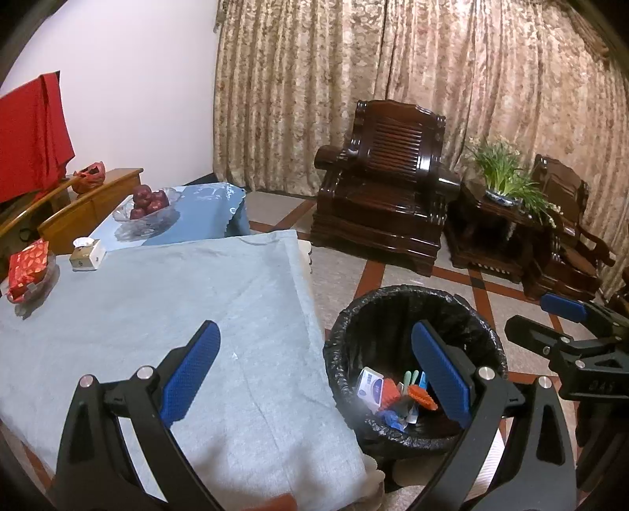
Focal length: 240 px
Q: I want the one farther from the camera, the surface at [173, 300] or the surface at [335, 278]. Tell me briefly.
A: The surface at [335, 278] is more distant.
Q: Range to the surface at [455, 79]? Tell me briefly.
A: About 1.30 metres.
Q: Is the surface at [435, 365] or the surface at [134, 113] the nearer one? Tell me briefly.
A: The surface at [435, 365], it seems.
